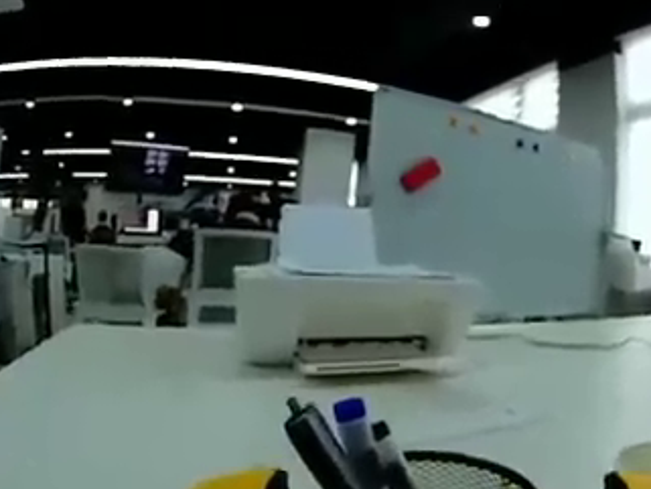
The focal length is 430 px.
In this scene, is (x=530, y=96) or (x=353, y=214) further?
(x=530, y=96)

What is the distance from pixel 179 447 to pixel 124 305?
6.873 ft

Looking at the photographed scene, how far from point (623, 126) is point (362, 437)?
3.222 m

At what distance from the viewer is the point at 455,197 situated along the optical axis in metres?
1.132

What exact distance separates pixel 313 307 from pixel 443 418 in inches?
11.33

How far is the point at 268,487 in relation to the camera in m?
0.100

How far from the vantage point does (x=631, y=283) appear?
6.445 feet

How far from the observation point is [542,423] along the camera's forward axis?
1.391ft

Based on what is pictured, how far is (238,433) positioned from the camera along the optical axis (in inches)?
16.47

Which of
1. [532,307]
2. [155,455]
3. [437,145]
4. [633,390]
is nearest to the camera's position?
[155,455]

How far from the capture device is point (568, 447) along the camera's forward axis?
35.3cm

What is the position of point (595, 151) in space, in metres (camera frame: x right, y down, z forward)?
(0.942, -0.359, 1.287)

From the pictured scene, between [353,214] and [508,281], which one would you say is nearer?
[353,214]

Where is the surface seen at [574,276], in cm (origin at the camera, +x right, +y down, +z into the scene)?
(83.3, 10.2, 126.1)

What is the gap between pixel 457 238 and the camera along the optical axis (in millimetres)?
1134

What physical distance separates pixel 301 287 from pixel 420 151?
2.042ft

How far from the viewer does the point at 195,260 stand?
2186 mm

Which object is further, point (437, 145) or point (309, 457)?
point (437, 145)

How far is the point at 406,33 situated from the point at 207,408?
3.864 meters

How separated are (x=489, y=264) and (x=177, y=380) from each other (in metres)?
0.918

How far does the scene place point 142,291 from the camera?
2.214 m

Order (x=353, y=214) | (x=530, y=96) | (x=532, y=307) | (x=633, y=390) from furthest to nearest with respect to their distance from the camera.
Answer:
(x=530, y=96), (x=532, y=307), (x=353, y=214), (x=633, y=390)

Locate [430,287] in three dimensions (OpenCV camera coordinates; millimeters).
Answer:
(179, 72, 710)
